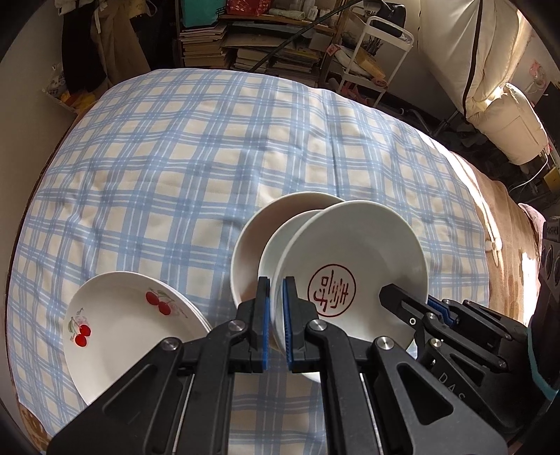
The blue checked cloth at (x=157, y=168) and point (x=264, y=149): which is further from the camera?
Point (x=264, y=149), it's more distant.
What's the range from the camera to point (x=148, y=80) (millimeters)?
Point (x=148, y=80) sits about 305 mm away.
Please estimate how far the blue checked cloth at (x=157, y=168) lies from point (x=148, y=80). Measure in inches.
Estimated: 11 in.
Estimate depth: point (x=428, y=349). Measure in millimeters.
I'd estimate 77 mm.
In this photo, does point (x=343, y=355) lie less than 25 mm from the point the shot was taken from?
no
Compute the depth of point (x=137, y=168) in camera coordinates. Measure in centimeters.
21 cm, roughly.
